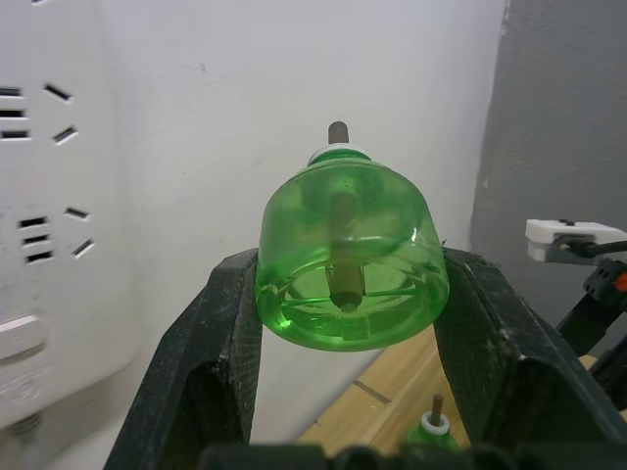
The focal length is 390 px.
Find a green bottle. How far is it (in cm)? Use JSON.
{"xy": [354, 279], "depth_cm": 7.8}
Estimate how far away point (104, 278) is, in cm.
15.2
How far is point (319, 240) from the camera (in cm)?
7.6
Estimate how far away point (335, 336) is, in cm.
8.6
